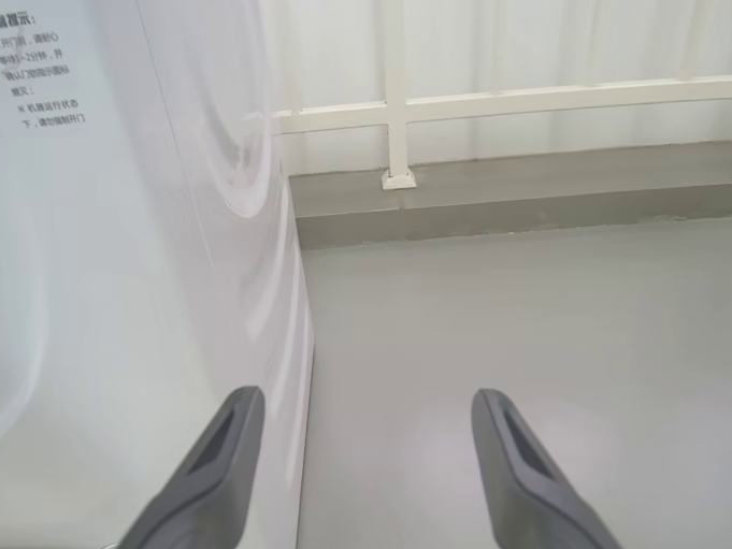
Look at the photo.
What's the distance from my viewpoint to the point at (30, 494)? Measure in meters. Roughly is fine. approx. 0.37 m
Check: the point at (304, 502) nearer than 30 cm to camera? no
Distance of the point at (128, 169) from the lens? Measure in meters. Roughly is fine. approx. 0.26 m
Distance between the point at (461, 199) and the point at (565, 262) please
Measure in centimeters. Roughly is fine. approx. 25 cm
